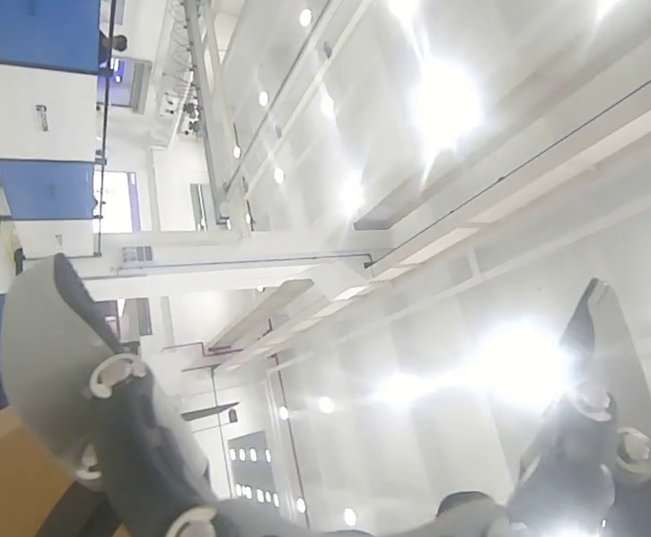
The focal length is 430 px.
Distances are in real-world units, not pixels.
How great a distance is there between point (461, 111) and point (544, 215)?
150.1 centimetres

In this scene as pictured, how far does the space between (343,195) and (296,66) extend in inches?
74.72

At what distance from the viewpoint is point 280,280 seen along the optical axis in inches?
260.05

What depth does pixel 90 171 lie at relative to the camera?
4.476 meters

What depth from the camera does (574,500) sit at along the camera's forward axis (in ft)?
0.216

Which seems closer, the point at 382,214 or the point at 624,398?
the point at 624,398

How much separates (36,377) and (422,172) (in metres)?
5.726

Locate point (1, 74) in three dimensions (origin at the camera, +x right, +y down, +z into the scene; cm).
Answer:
(-245.2, -145.8, 329.8)

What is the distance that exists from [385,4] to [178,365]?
7010 millimetres

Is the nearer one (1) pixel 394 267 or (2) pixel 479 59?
(2) pixel 479 59

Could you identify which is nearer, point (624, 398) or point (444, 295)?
point (624, 398)

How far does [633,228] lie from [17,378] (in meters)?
4.677

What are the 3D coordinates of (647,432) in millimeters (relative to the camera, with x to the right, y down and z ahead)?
(64, 33, 79)

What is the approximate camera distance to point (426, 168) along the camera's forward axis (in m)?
5.408

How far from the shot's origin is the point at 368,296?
7149 millimetres

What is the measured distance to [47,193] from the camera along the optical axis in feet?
15.093

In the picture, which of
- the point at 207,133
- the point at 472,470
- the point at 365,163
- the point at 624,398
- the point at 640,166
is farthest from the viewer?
the point at 207,133

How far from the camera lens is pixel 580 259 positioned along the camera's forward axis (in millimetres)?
4170

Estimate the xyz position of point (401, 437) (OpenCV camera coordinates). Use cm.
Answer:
(112.6, 249.7, 630.0)

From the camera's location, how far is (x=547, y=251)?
14.867 feet

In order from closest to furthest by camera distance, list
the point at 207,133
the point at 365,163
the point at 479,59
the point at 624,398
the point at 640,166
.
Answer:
the point at 624,398 → the point at 640,166 → the point at 479,59 → the point at 365,163 → the point at 207,133

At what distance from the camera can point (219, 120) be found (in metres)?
6.671

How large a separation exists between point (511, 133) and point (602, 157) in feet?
3.388
